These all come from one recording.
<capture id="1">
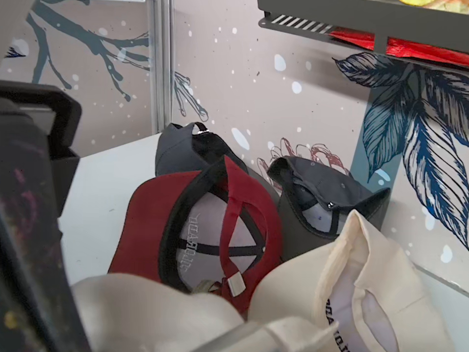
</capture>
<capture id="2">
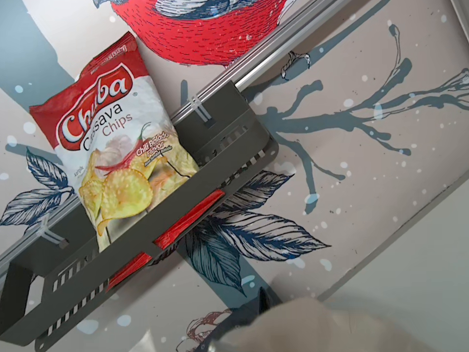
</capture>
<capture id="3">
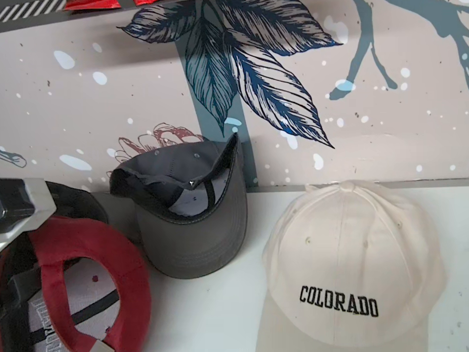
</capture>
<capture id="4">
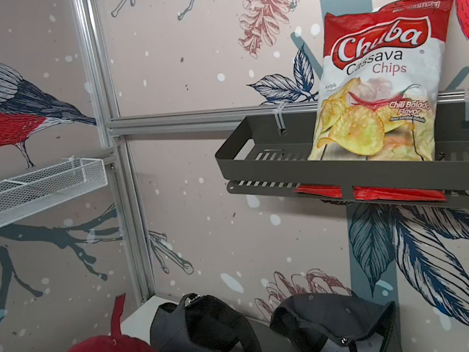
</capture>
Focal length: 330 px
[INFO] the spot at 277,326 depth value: 60.1 cm
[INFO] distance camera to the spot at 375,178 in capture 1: 59.8 cm
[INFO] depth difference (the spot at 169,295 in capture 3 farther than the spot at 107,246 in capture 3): 8.8 cm
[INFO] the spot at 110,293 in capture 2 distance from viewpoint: 45.7 cm
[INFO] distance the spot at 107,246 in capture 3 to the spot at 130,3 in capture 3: 23.3 cm
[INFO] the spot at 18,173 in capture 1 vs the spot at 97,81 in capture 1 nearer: the spot at 18,173 in capture 1
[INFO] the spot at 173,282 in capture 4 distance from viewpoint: 91.5 cm
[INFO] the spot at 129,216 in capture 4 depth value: 87.6 cm
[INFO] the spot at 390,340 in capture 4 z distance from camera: 50.7 cm
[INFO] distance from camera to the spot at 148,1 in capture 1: 79.2 cm
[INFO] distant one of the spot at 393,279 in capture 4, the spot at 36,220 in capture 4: the spot at 36,220 in capture 4
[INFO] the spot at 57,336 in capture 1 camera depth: 7.3 cm
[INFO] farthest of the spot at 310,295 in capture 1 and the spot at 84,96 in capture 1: the spot at 84,96 in capture 1
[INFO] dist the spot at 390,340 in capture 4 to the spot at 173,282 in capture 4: 56.8 cm
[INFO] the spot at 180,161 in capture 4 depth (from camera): 77.7 cm
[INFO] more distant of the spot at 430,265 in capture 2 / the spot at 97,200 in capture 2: the spot at 430,265 in capture 2
